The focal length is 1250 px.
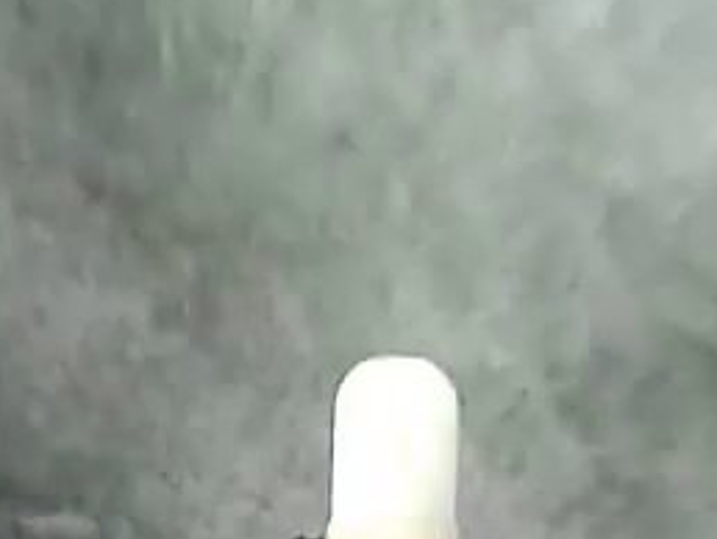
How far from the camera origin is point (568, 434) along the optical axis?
17.4cm

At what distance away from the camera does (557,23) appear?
0.177 meters

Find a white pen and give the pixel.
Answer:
(396, 443)

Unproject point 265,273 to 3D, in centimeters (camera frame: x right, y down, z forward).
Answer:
(-1.3, 0.1, 18.3)

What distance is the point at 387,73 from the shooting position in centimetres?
18.1

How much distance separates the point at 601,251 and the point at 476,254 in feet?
0.058

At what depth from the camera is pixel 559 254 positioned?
17.6 centimetres

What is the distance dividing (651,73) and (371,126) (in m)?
0.040

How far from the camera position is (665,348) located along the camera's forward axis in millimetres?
172

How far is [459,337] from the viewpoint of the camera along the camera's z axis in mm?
178

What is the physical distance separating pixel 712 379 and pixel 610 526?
0.025m

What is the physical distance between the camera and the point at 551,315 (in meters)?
0.175

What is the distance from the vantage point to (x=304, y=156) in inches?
7.20

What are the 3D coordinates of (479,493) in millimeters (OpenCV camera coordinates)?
(17, 32, 176)
